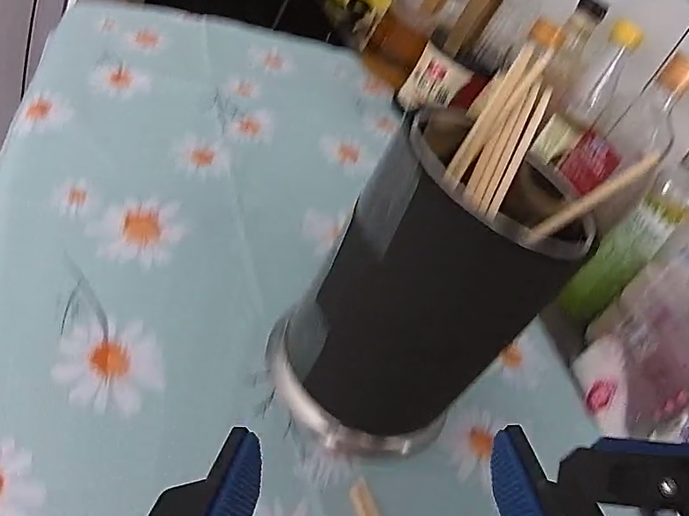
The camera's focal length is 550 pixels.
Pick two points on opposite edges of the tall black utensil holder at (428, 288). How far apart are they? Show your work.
True size ≈ 9.1 cm
Edges: (339, 243), (501, 349)
Size in the image = √((501 − 339)² + (349 − 243)²) = 194 px
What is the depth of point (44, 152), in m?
0.336
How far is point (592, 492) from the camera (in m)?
0.166
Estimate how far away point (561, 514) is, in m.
0.089
